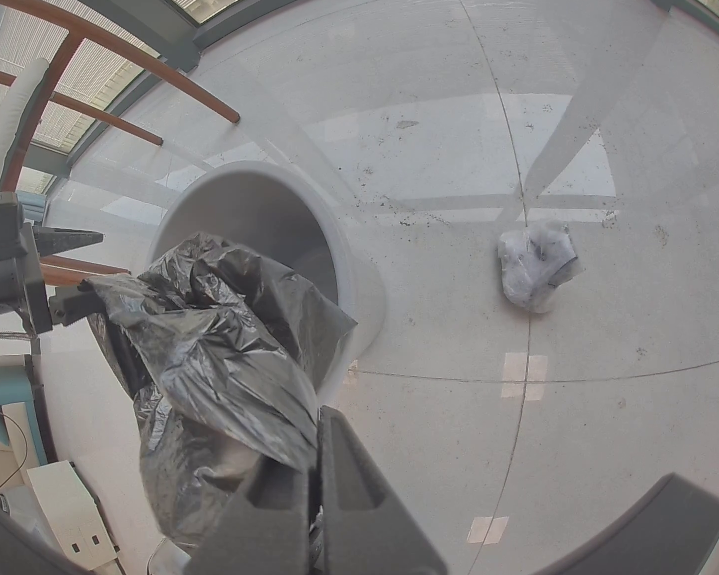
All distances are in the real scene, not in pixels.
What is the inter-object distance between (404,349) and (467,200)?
0.235 metres

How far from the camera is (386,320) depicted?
380 mm

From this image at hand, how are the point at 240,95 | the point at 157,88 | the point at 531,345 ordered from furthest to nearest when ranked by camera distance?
the point at 157,88 > the point at 240,95 > the point at 531,345

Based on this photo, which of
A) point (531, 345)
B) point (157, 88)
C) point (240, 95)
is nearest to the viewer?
point (531, 345)

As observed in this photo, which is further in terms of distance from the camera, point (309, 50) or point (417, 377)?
point (309, 50)

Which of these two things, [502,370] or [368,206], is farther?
[368,206]

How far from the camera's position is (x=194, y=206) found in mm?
202

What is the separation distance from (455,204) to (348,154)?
0.646ft

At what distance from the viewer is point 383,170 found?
391mm

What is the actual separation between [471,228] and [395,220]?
0.366 ft

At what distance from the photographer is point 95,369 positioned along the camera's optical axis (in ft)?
2.140

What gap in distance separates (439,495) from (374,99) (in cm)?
67.2

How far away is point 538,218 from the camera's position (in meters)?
0.327

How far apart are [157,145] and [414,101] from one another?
0.773 meters

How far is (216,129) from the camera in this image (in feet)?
1.658

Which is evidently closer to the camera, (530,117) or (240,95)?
(530,117)

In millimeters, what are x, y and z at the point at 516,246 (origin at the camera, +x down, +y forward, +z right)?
(-50, 302, 200)

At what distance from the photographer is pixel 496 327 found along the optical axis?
33.9 centimetres

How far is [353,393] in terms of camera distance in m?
0.389

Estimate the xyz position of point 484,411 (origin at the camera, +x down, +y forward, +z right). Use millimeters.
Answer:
(175, 336, 182)

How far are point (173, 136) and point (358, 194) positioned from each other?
24.99 inches

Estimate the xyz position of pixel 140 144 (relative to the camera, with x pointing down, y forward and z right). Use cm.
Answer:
(-51.0, 62.5, -75.8)

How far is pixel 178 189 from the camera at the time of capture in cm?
53.2
